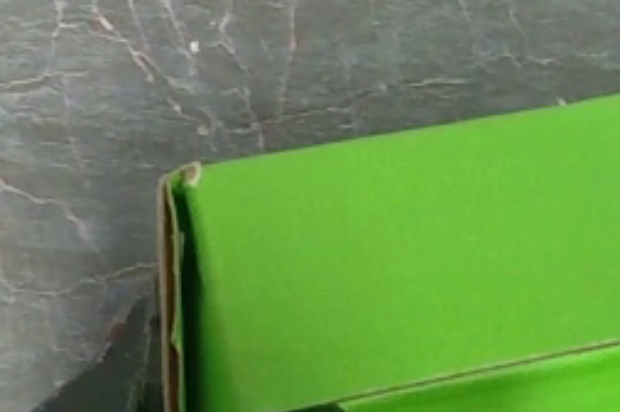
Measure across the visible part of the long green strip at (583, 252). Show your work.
True size ≈ 2.2 cm
Edge pixels: (559, 108), (600, 345)
Size in the image = √((600 - 559)² + (345 - 108)²) = 241 px
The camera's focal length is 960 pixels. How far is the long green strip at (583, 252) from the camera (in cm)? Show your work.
Distance = focal length × true size / size in the image = 960 × 2.2 / 241 = 8.8 cm
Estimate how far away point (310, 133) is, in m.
0.168
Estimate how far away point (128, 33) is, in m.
0.165
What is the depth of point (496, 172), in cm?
8.6
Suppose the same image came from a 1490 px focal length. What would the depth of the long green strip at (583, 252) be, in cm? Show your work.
Distance = focal length × true size / size in the image = 1490 × 2.2 / 241 = 13.6 cm
